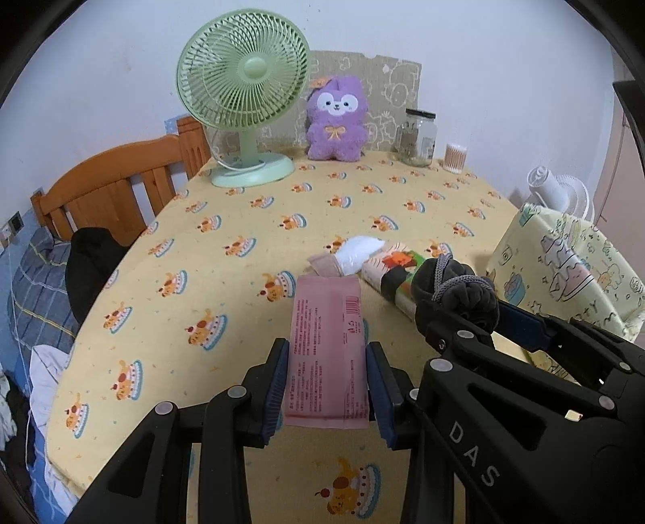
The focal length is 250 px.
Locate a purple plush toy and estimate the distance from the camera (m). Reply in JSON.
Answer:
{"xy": [336, 119], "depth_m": 0.448}

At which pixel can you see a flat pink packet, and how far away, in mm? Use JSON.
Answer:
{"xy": [327, 343], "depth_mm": 121}

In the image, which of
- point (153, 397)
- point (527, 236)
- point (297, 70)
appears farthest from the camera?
point (297, 70)

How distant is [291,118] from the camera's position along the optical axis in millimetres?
525

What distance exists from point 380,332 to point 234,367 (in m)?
0.115

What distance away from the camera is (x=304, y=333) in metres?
0.125

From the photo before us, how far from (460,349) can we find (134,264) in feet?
1.127

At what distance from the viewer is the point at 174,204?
0.364 meters

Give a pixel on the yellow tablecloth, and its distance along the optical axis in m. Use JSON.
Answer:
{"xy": [226, 282], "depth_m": 0.230}

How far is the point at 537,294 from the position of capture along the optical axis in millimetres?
152

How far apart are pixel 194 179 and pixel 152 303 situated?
359mm

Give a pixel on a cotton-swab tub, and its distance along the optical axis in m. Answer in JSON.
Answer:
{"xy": [455, 157], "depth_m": 0.491}

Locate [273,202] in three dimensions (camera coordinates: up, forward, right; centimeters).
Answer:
(11.8, 35.2, -7.7)

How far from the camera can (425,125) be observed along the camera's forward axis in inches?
17.53

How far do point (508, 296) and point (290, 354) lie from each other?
21.1cm

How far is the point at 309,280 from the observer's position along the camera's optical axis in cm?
14.9

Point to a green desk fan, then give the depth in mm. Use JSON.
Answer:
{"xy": [246, 96], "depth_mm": 268}

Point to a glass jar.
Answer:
(419, 136)

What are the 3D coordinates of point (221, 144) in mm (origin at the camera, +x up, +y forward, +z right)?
(366, 546, -278)

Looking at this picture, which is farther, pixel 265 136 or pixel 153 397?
pixel 265 136

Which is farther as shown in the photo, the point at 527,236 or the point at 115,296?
the point at 115,296

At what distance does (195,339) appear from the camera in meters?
0.182

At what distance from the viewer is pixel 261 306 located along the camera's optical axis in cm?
21.0
